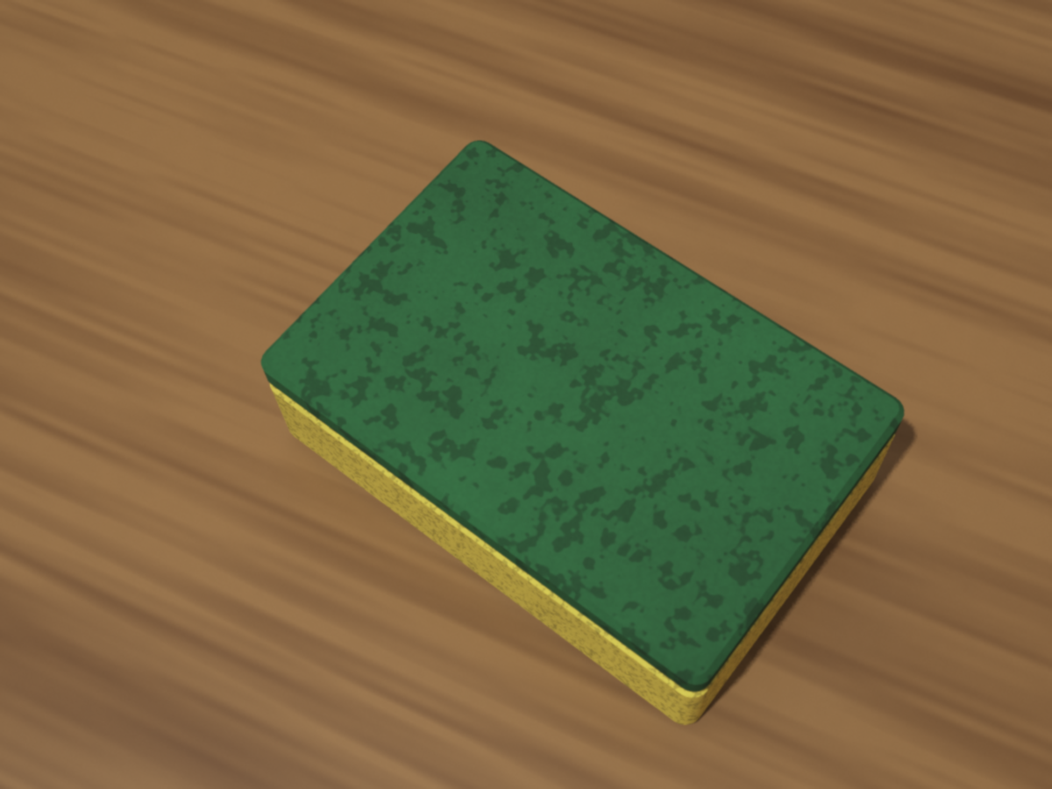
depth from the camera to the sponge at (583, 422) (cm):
21.3
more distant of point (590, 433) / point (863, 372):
point (863, 372)
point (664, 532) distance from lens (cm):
20.4
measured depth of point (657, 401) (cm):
21.4
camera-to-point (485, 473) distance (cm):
20.9
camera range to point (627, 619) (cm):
19.8
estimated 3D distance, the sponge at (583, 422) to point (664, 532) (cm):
2.1
